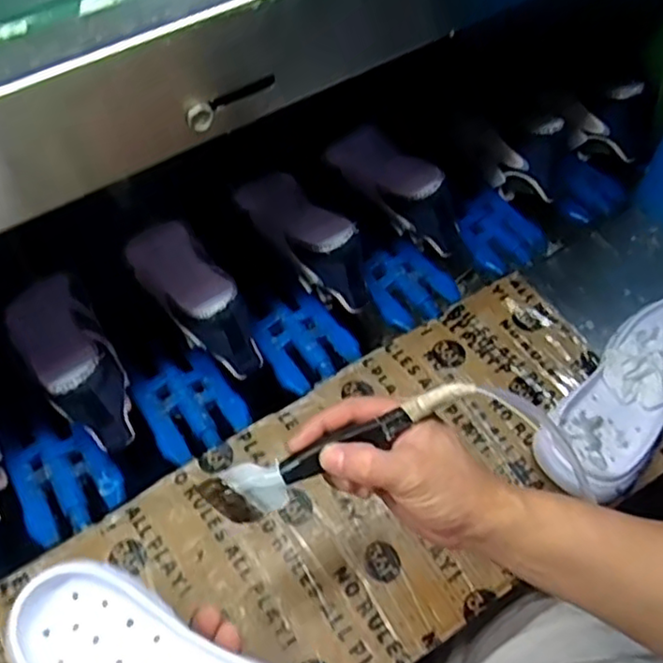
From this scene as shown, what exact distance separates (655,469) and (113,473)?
0.52 m

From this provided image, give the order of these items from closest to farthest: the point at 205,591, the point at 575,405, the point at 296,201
the point at 205,591 < the point at 575,405 < the point at 296,201

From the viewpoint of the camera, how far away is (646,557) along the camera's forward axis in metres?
0.39

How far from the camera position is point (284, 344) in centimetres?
71.8

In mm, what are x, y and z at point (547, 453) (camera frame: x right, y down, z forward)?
(194, 110, 585)

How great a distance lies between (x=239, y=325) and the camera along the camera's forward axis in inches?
24.86

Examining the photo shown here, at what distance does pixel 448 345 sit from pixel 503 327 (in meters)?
0.07

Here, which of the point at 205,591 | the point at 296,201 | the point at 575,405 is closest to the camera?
the point at 205,591

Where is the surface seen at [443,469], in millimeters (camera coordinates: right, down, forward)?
(68, 84, 396)

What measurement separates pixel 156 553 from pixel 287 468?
232 mm

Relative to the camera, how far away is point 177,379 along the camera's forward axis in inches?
27.27

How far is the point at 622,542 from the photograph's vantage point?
38.7 cm

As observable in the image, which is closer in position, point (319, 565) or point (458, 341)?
point (319, 565)

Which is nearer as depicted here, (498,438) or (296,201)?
(498,438)

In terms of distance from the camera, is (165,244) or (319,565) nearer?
(319,565)

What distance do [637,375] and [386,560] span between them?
0.959 ft

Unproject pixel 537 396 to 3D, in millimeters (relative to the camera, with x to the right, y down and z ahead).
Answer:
(202, 64, 640)

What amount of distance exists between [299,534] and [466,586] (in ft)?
0.48

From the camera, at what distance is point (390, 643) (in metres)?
0.52

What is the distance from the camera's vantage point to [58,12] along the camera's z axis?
344mm

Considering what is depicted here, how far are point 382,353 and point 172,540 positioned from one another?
27.0 cm

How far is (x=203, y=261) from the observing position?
0.69m

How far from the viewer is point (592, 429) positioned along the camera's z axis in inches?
23.43
